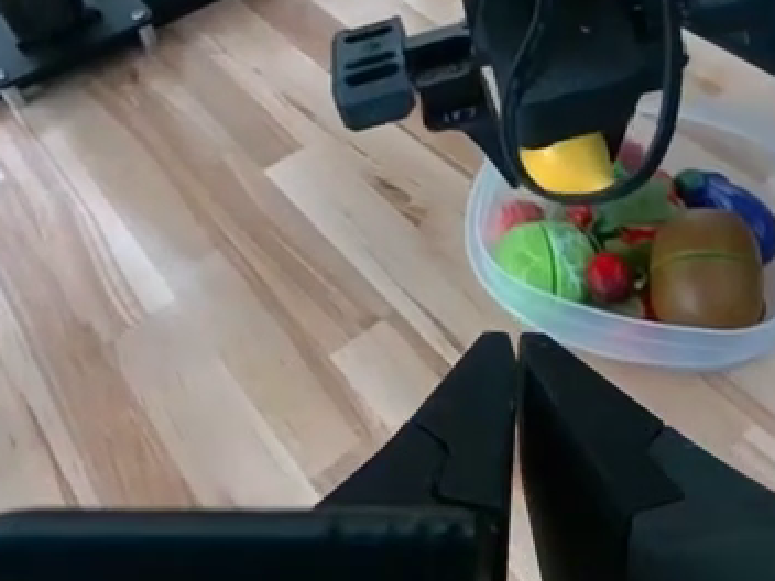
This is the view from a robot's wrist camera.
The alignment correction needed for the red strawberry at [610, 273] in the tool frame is 6.1 centimeters to the right and 7.3 centimeters down.
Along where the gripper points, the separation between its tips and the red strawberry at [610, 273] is 22.2 centimeters.
